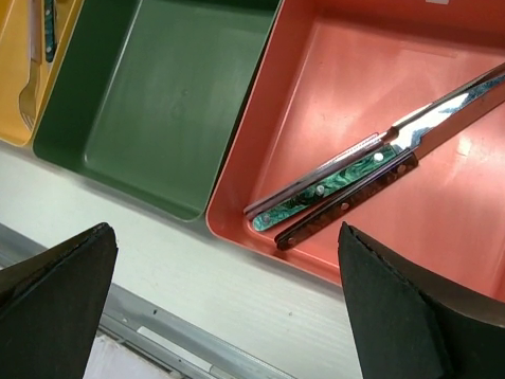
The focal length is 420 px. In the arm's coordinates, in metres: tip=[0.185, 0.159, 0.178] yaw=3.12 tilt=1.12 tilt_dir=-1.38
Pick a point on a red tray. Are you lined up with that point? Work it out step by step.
Red tray: at (374, 38)
Spot straight below the gripper: (327, 250)
Offset right in the image ≈ 0.042 m
Offset up in the image ≈ 0.157 m
Image right, in the arm's axes = (cos(yaw), sin(yaw)) = (cos(3.12), sin(3.12)) = (-1.000, 0.022)
Image up, in the arm's axes = (-sin(yaw), cos(yaw)) = (-0.022, -1.000)
Move = offset right · image right + offset up · image up = 0.042 · (-1.000, 0.022) + 0.157 · (-0.022, -1.000) = (-0.045, -0.156) m
Goal = tip + move = (0.185, 0.159) + (-0.045, -0.156) = (0.140, 0.003) m
Length of the move = √((-0.045)² + (-0.156)²) = 0.162 m
Lined up (within 0.02 m)? 0.162 ≥ 0.02, so no
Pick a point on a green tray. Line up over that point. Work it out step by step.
Green tray: at (176, 17)
Spot straight below the gripper: (327, 250)
Offset right in the image ≈ -0.133 m
Offset up in the image ≈ 0.216 m
Image right, in the arm's axes = (cos(yaw), sin(yaw)) = (cos(3.12), sin(3.12)) = (-1.000, 0.022)
Image up, in the arm's axes = (-sin(yaw), cos(yaw)) = (-0.022, -1.000)
Move = offset right · image right + offset up · image up = -0.133 · (-1.000, 0.022) + 0.216 · (-0.022, -1.000) = (0.128, -0.219) m
Goal = tip + move = (0.185, 0.159) + (0.128, -0.219) = (0.313, -0.060) m
Length of the move = √(0.128² + (-0.219)²) = 0.254 m
Lined up to begin with (within 0.02 m)? 0.254 ≥ 0.02, so no
